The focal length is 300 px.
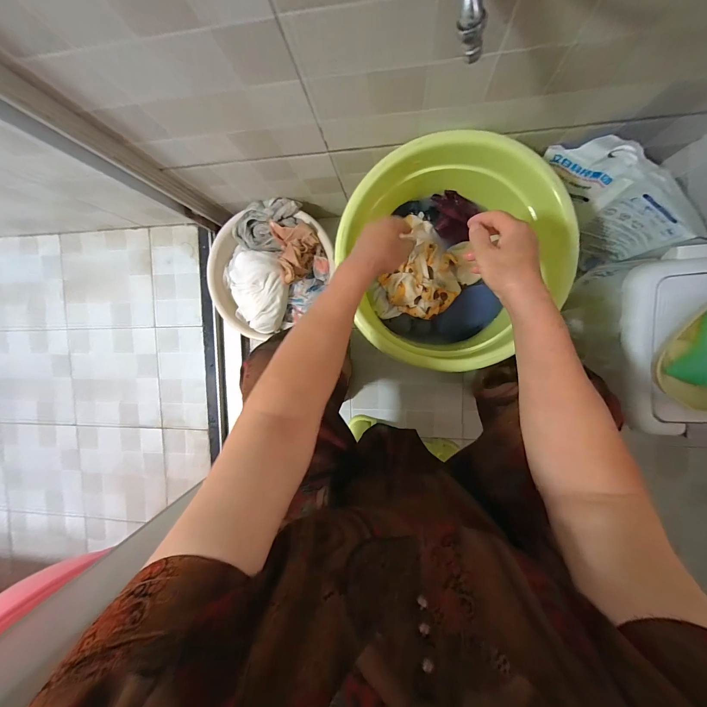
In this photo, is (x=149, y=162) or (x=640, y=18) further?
(x=149, y=162)

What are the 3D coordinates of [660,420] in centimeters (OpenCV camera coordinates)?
(43.2, 9.4, 42.2)

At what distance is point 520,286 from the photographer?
31.2cm

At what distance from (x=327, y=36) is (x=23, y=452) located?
4.651ft

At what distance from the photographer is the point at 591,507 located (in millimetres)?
271

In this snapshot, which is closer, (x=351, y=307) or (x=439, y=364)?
(x=351, y=307)

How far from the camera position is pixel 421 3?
0.283 metres

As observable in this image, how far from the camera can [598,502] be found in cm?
26.9

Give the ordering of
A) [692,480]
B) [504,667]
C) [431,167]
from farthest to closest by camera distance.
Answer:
[692,480] → [431,167] → [504,667]

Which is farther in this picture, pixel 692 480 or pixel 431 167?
pixel 692 480

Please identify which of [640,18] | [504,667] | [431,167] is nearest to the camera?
[504,667]

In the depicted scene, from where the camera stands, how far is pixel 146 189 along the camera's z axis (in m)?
0.589

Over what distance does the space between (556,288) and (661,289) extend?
12.0 cm

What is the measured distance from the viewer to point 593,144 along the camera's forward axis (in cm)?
46.5

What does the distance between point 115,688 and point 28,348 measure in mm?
1281

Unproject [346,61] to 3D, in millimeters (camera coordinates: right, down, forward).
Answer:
(-8, -335, 345)

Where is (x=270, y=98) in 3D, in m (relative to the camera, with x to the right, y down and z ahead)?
(-0.111, -0.343, 0.403)

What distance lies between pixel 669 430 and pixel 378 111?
0.610 meters

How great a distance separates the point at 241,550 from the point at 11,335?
1.334m

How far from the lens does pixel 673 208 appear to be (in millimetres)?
467

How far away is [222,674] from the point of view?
14.5 cm

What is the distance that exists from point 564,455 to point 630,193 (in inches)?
19.56

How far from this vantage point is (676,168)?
52.4 cm
